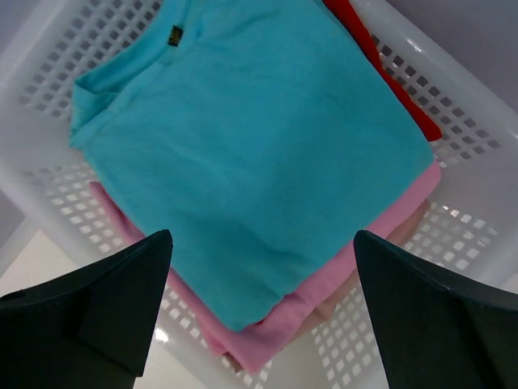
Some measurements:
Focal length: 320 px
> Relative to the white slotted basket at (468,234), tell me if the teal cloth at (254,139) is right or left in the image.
left
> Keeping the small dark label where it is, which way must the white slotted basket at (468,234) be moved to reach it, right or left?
left
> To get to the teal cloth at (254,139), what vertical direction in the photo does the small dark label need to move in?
down
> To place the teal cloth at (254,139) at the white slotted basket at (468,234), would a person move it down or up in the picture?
down
